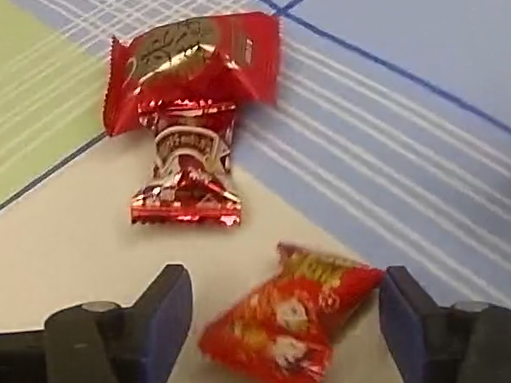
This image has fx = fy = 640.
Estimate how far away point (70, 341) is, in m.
0.087
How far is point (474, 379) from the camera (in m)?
0.077
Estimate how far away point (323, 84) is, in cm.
23.8
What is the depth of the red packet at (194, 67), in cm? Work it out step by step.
Real size ~ 6.5 cm
Endpoints: (108, 86), (280, 49)
Size in pixels = sqrt((280 - 108)**2 + (86 - 49)**2) = 176 px
Distance from the camera = focal length * real size / size in pixels = 640 * 6.5 / 176 = 23.6 cm
